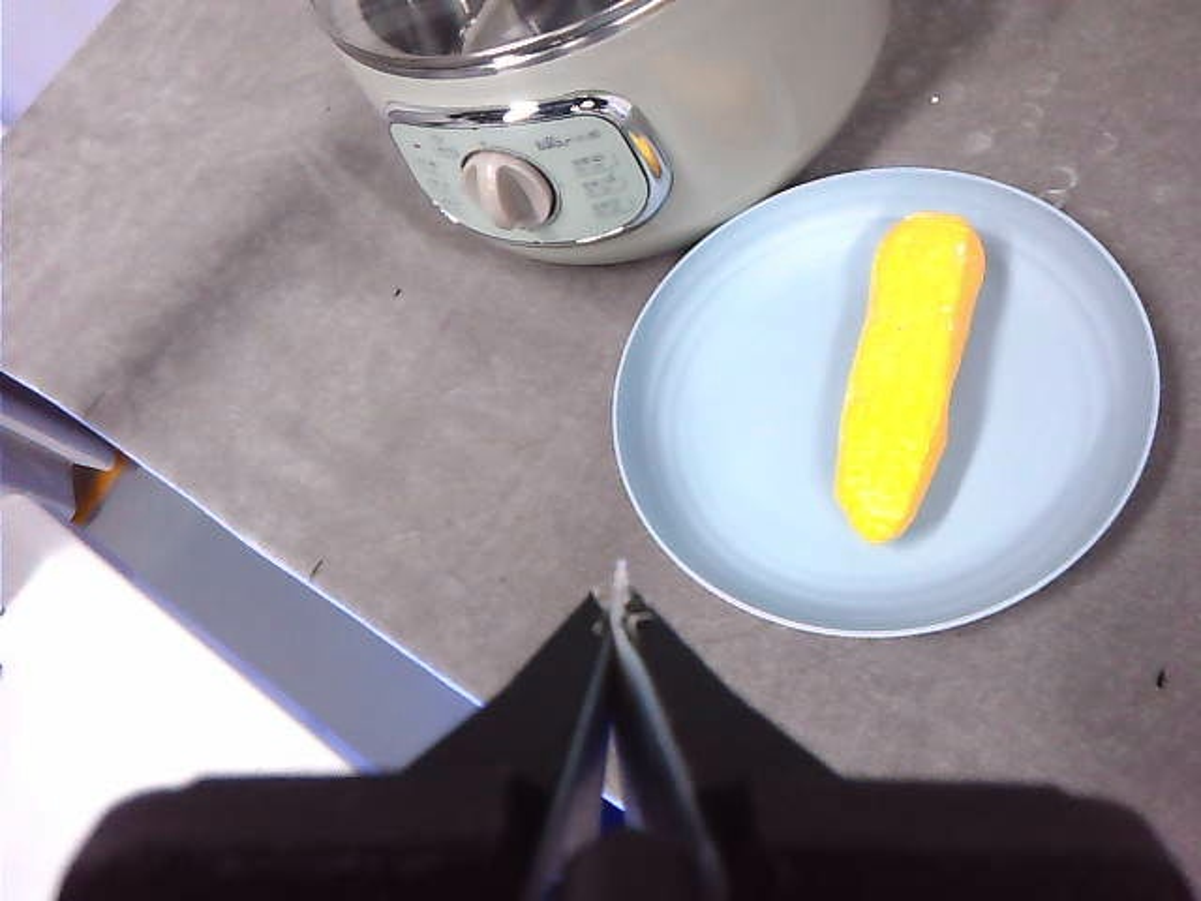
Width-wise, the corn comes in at thirty-six millimetres.
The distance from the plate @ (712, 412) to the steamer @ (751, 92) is one hundred twenty-eight millimetres.
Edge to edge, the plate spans one hundred ninety-nine millimetres.
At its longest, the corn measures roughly one hundred thirty millimetres.
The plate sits three hundred sixty-six millimetres from the camera.
